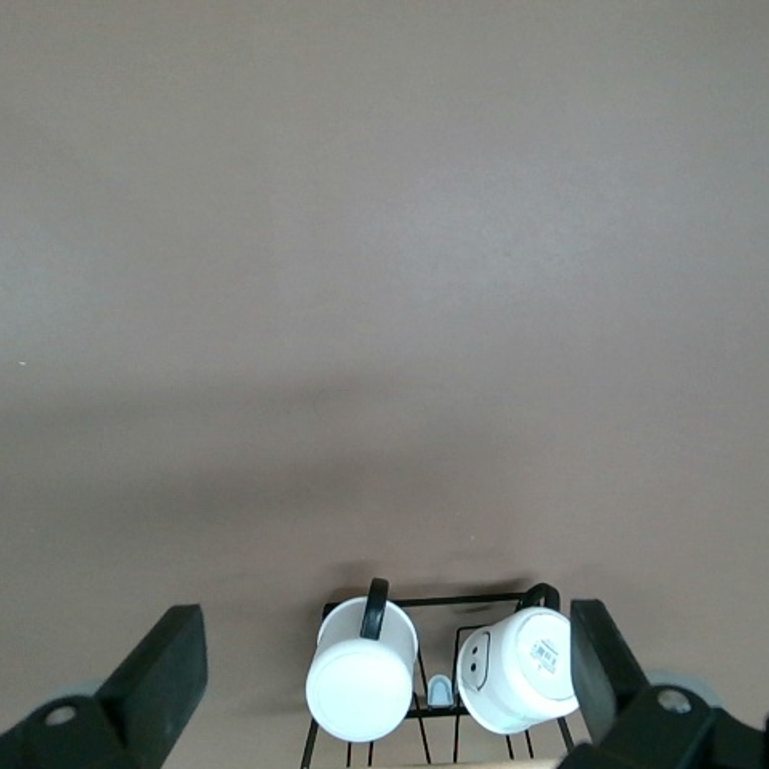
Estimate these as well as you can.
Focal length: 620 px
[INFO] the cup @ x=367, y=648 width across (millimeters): 81
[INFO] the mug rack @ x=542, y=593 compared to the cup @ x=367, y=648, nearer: cup
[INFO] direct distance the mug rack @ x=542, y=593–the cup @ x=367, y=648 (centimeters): 17
